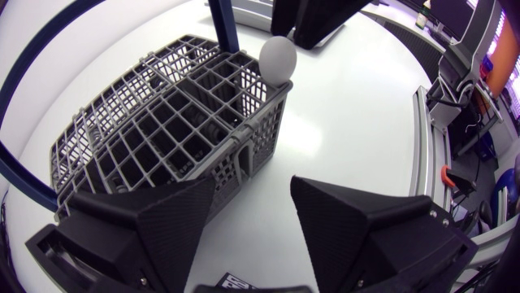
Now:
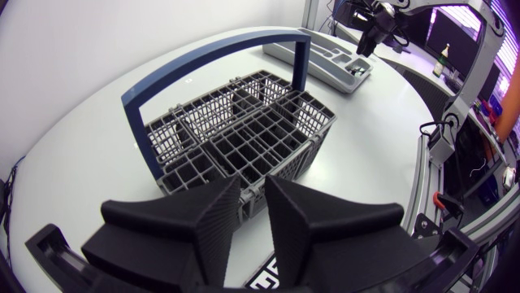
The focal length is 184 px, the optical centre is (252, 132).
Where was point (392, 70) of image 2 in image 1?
[371, 21]
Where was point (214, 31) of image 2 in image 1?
[162, 9]
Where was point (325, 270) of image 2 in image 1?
on the gripper
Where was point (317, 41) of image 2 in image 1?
out of view
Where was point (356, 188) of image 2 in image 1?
[339, 171]
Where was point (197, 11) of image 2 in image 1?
out of view
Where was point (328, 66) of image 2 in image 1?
hidden
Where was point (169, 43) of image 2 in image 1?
[115, 34]
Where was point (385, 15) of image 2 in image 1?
out of view
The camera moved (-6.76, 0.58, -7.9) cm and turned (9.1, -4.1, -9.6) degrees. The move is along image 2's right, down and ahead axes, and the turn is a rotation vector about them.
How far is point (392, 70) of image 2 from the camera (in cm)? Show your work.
In image 1: (371, 21)
Lens distortion: too large to triangulate
Estimated depth ~ 64.6 cm
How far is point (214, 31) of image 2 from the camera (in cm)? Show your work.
In image 1: (162, 9)
Lens distortion: too large to triangulate
Estimated depth ~ 74.8 cm
